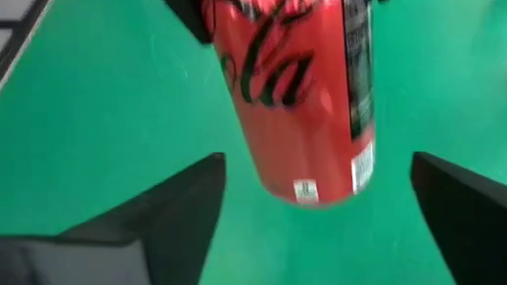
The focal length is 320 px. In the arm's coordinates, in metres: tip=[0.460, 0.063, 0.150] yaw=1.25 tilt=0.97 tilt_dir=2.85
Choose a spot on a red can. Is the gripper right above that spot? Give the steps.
Red can: pixel (293, 77)
Spot straight below the gripper: (318, 257)
Error right in the image: about -0.010 m
Error up in the image: about 0.025 m
Image right, in the arm's axes = (cos(yaw), sin(yaw)) = (cos(1.25), sin(1.25)) = (0.315, 0.949)
Image up, in the arm's axes = (-sin(yaw), cos(yaw)) = (-0.949, 0.315)
Move = error right * image right + error up * image up = -0.010 * (0.315, 0.949) + 0.025 * (-0.949, 0.315) = (-0.027, -0.002) m
Target = tip + move = (0.460, 0.063) + (-0.027, -0.002) = (0.433, 0.061) m
Length of the move = sqrt((-0.027)^2 + (-0.002)^2) = 0.027 m
Lined up (within 0.02 m)? 0.027 >= 0.02, so no
